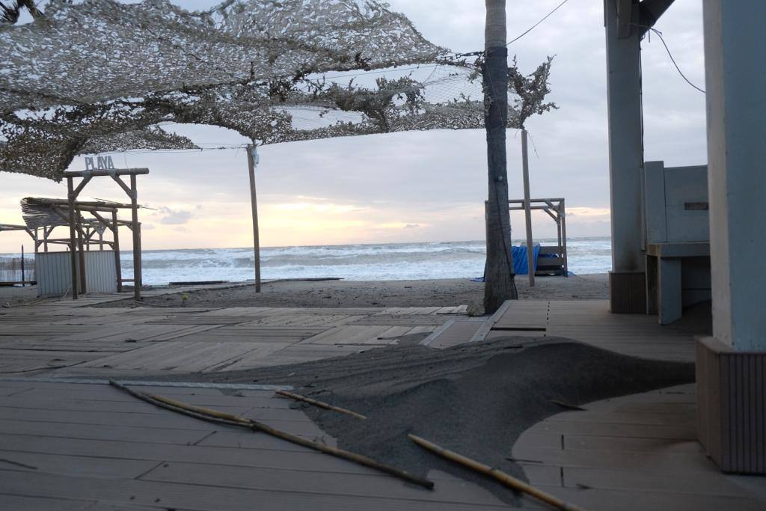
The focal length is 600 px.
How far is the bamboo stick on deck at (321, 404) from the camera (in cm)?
243.8
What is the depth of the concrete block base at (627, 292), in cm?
477.3
